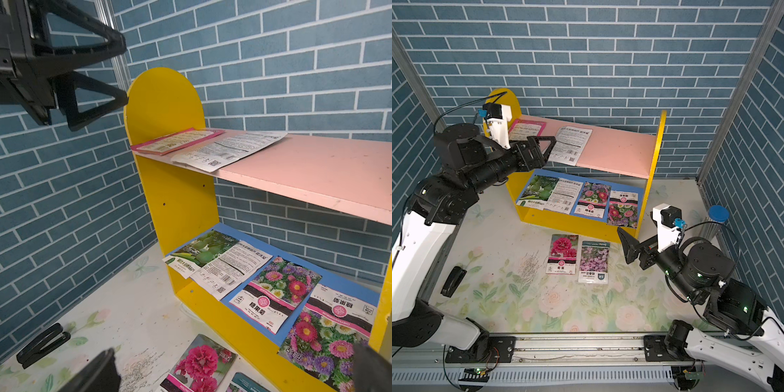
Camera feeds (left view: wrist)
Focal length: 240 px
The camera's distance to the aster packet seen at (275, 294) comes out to 48.7 centimetres.
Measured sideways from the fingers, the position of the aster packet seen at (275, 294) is 9.3 centimetres to the right.
